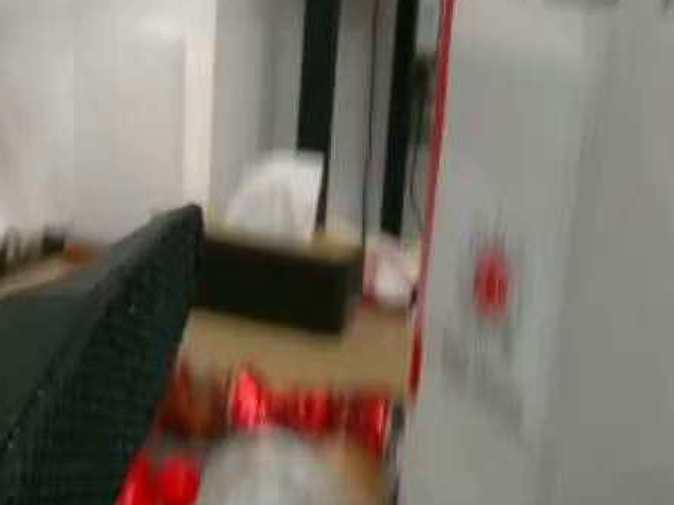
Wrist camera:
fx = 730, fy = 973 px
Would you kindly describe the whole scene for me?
This is a blurry indoor view with a dark, textured object at the left edge and a large pale panel on the right. Between them, a dark box-like object with something white above it rests on a tan surface. Shiny items and a whitish shape are visible lower down, with pale walls and dark vertical posts in the background.
Guess how far the surface at [470, 143] is from the lens. Use millimeters.
262 millimetres
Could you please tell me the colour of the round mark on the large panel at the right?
Red
In three-dimensional space, how far apart are the spot @ [601, 314] and the surface at [670, 136] (millimeters)?
46 millimetres
How far off is the spot @ [601, 314] from whoever took this picture (millimeters)?
207 millimetres
The surface at [670, 136] is how far from the camera (millimeters)?
181 millimetres
